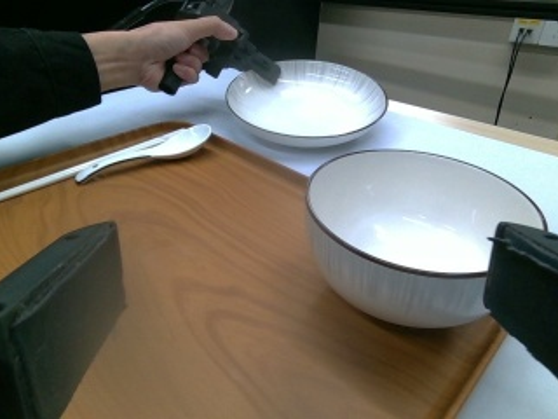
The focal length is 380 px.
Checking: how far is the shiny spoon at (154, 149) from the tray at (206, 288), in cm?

19.1 cm.

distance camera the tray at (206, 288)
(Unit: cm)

23.1 cm.

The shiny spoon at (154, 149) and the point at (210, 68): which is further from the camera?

The point at (210, 68).

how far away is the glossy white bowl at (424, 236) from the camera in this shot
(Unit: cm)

24.6 cm.

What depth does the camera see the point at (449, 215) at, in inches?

9.4 in.

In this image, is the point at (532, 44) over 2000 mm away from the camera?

No.

